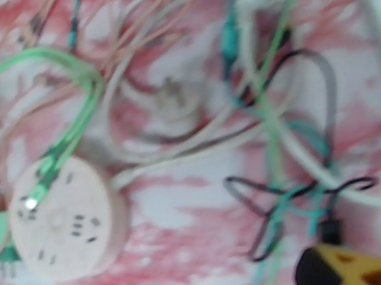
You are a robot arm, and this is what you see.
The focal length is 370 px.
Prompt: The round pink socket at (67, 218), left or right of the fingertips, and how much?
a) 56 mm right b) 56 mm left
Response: b)

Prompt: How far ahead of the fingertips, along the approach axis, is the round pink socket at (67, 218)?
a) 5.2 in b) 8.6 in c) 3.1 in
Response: a)

